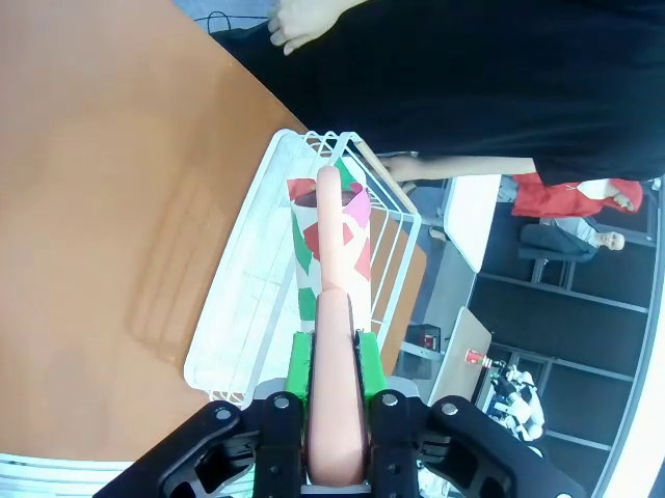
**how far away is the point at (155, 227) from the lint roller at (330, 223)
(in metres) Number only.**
0.322

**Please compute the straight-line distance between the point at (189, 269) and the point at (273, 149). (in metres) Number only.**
0.220

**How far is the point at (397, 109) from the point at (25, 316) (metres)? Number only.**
0.601

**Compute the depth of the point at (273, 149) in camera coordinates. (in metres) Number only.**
0.559

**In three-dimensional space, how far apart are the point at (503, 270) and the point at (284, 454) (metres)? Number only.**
5.259

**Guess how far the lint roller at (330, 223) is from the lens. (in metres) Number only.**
0.198

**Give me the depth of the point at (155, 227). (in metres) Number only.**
0.434

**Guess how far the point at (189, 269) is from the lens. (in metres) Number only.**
0.487

